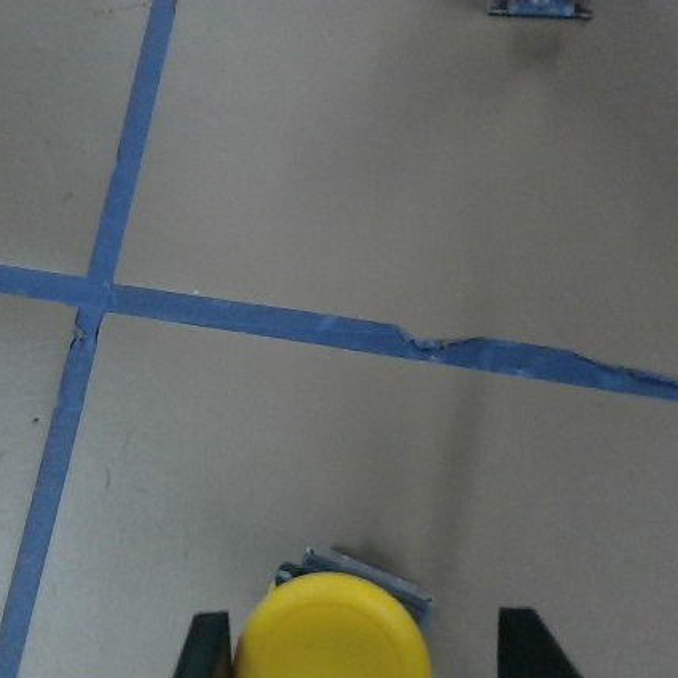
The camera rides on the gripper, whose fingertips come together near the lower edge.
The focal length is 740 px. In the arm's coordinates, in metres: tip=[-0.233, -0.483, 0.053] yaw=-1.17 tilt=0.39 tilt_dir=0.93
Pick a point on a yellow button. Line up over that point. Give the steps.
Yellow button: at (331, 662)
Spot straight below the gripper: (362, 650)
Offset right in the picture ~ -0.007 m
Offset up in the picture ~ -0.003 m
Picture right, in the arm's axes = (cos(yaw), sin(yaw)) = (cos(-1.17), sin(-1.17)) = (0.390, -0.921)
Picture up, in the arm's axes = (-sin(yaw), cos(yaw)) = (0.921, 0.390)
Move = offset right * picture right + offset up * picture up = -0.007 * (0.390, -0.921) + (-0.003) * (0.921, 0.390) = (-0.005, 0.005) m
Target = tip + move = (-0.233, -0.483) + (-0.005, 0.005) = (-0.238, -0.478) m
Length of the move = sqrt((-0.005)**2 + 0.005**2) = 0.007 m
Lined up before moving (within 0.02 m)? 0.007 < 0.02, so yes
